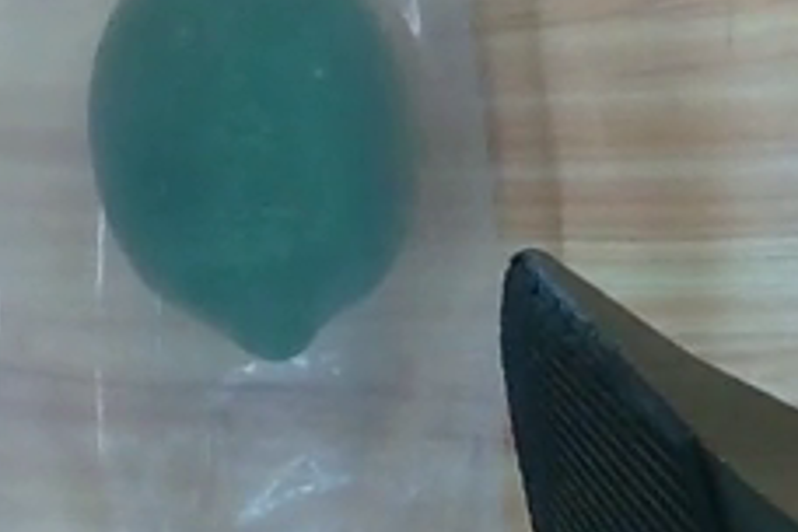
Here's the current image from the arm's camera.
Q1. Does the right side of the frame lie nearer to the dark green fruit at pixel 246,131 than the left side does?
A1. no

Q2. Gust hitting the dark green fruit at pixel 246,131 on its outward-facing side: would it move right or left in the photo?
A2. right

